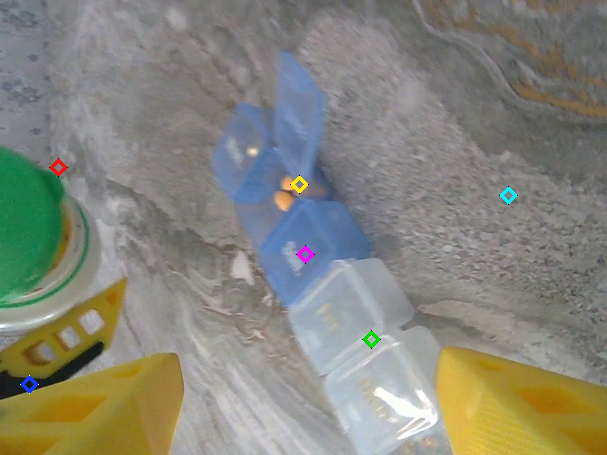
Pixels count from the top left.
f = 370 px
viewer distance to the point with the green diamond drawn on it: 12.1 centimeters
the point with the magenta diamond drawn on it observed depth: 13.8 centimeters
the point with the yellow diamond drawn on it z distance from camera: 14.2 centimeters
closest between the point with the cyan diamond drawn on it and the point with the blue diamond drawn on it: The point with the cyan diamond drawn on it
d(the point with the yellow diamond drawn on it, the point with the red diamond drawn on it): 54.4 centimeters
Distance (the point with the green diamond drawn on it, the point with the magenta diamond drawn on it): 3.8 centimeters
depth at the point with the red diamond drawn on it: 54.2 centimeters
